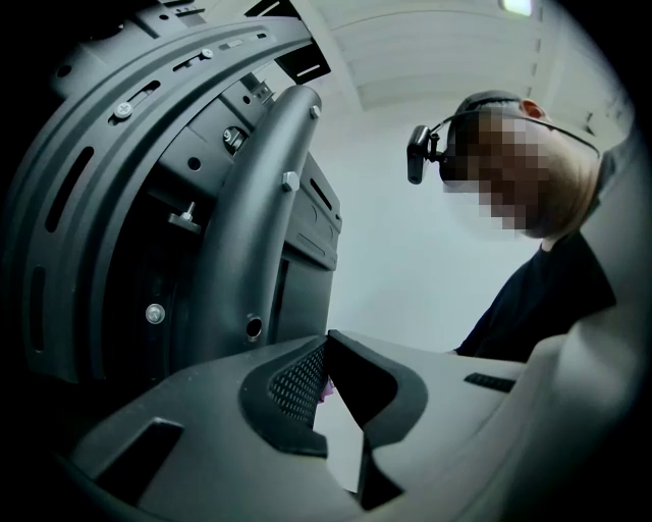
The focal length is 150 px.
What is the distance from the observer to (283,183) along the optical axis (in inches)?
4.04

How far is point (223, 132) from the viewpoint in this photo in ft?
0.29

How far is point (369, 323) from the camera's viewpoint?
2.058 feet

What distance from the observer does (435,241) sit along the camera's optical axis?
0.58 metres

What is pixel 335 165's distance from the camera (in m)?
0.91

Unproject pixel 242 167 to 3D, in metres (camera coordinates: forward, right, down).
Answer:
(0.099, -0.063, -0.070)

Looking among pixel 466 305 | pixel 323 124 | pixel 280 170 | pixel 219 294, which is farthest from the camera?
pixel 323 124

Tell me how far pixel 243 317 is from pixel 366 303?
0.63 metres

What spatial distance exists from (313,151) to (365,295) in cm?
109.8

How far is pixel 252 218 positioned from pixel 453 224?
77.1 centimetres

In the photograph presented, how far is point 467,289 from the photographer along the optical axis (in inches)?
18.90

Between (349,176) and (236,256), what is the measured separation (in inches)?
36.04

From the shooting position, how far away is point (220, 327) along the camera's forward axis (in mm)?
78

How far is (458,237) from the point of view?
1.752ft

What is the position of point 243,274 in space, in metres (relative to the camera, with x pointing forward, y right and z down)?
(0.089, -0.051, 0.010)

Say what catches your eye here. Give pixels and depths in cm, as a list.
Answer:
- grey mounting bracket (261, 214): 9.7 cm

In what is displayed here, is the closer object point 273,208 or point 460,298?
point 273,208

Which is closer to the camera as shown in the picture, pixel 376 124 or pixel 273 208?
pixel 273 208
